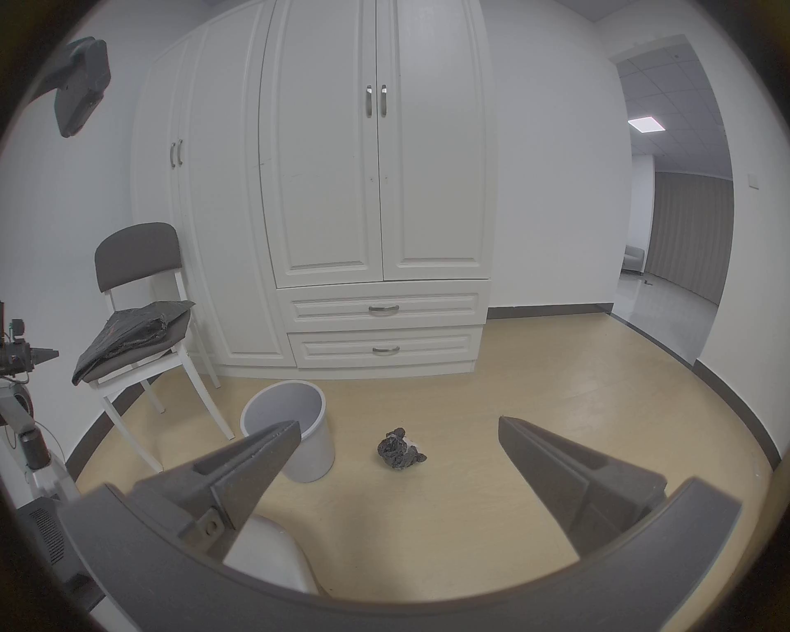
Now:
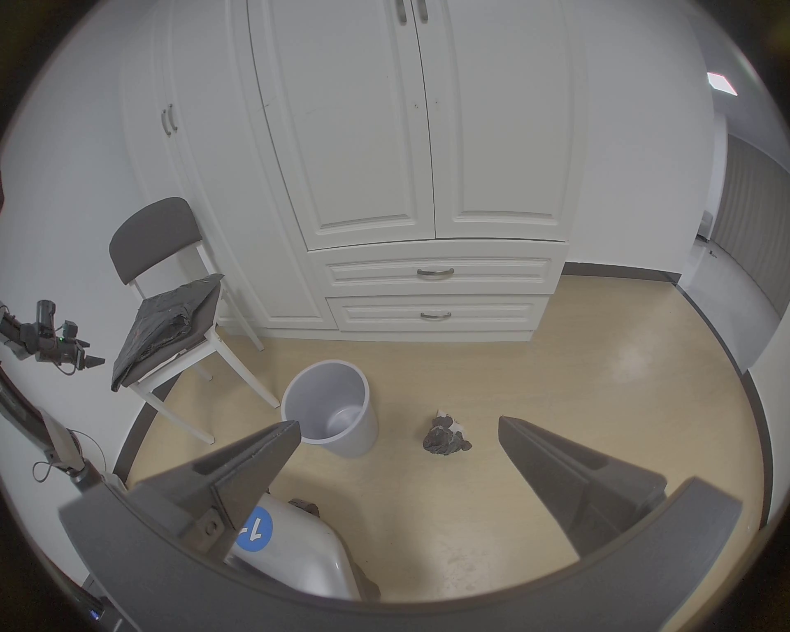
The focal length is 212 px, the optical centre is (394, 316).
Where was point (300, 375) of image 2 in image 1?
[260, 393]
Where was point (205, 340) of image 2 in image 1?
[173, 352]
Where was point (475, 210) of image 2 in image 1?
[413, 258]
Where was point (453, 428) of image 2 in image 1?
[407, 442]
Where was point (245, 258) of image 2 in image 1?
[217, 291]
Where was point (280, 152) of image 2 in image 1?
[266, 203]
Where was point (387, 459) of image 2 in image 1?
[345, 482]
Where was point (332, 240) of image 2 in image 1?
[298, 280]
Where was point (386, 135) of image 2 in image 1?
[349, 200]
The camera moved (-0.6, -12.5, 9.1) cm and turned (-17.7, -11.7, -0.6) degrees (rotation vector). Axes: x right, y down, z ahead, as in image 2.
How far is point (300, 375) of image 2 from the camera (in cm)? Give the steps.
Match in image 1: (260, 393)
Lens distortion: too large to triangulate
Estimated depth ≈ 53.6 cm
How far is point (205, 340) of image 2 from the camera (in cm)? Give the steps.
Match in image 1: (173, 352)
Lens distortion: too large to triangulate
Estimated depth ≈ 45.8 cm
